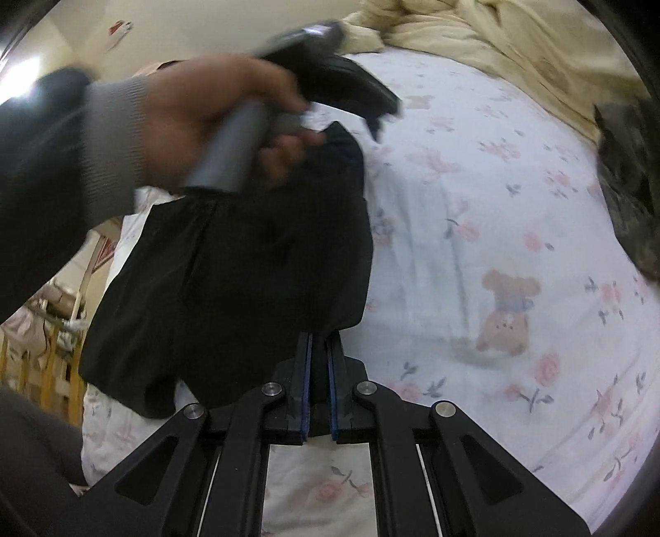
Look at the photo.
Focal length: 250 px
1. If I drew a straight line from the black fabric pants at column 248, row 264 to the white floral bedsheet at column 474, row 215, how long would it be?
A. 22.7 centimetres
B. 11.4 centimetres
A.
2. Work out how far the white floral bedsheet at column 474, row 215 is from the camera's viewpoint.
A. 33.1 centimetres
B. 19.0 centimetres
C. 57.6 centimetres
B.
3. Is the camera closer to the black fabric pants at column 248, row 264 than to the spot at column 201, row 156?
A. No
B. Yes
A.
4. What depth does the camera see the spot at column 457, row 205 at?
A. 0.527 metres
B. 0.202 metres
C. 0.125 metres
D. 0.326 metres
B.
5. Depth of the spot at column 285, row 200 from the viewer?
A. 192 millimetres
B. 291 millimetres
B.
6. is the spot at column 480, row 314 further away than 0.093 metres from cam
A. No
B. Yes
B.
